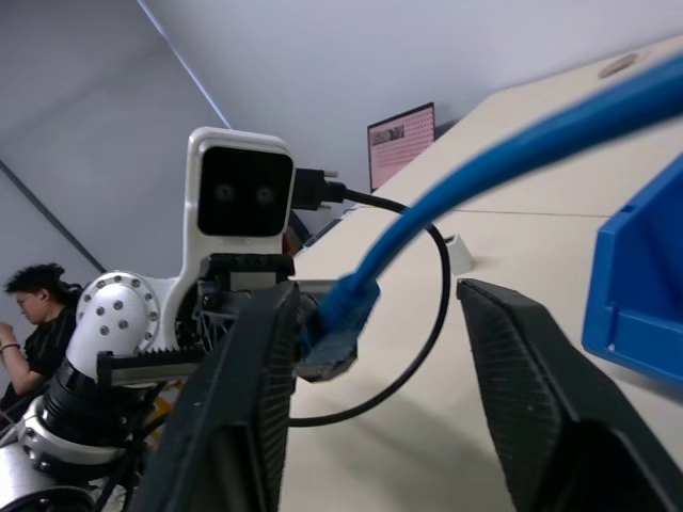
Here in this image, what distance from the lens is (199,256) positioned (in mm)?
184

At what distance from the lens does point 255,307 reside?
8.0 cm

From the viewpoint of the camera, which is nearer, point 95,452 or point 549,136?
point 549,136

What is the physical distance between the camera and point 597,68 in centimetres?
60.0

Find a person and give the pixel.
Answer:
[37, 303]

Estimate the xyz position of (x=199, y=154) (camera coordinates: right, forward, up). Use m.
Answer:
(-0.054, 0.166, 0.040)

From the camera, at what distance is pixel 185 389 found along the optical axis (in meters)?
0.064

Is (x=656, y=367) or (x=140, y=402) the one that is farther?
(x=140, y=402)

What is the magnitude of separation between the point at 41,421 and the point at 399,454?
223mm

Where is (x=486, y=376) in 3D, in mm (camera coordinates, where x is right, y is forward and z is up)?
(30, 84, -24)

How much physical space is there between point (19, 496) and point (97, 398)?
0.065m

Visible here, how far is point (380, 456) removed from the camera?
0.273 m

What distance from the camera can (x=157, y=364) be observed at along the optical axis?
159mm

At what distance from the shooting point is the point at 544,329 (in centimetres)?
7.1

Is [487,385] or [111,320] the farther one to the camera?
[111,320]

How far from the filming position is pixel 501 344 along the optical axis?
0.076 m

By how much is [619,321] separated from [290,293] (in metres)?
0.180

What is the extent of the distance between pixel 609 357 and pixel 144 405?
0.265 meters
